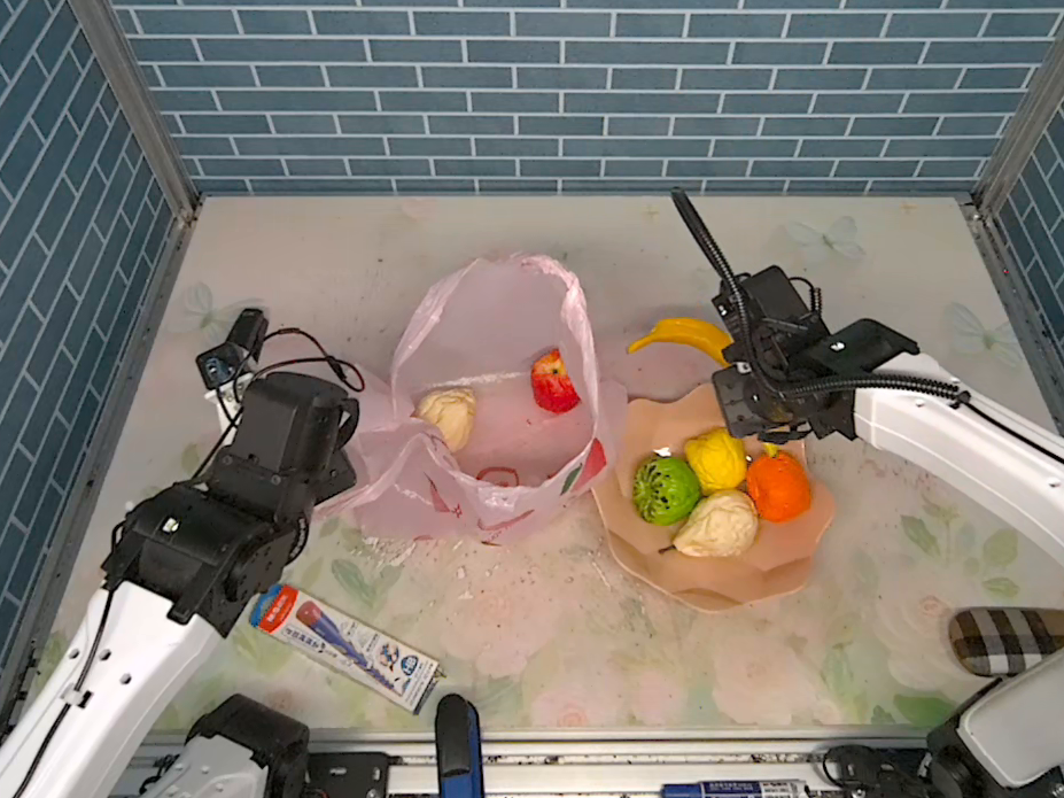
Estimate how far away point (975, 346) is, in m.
1.085
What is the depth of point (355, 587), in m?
0.877
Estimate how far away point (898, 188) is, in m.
1.279
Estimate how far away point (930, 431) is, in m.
0.551
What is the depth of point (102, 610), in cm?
45.8
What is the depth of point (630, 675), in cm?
82.4
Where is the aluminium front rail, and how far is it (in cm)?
(721, 796), 74.4 cm
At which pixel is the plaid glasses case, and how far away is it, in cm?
(986, 641), 81.1 cm
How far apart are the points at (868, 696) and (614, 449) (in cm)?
34.1
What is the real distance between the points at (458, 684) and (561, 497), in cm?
23.1
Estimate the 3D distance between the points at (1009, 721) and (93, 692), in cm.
59.8
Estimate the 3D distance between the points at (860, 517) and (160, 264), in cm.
98.7
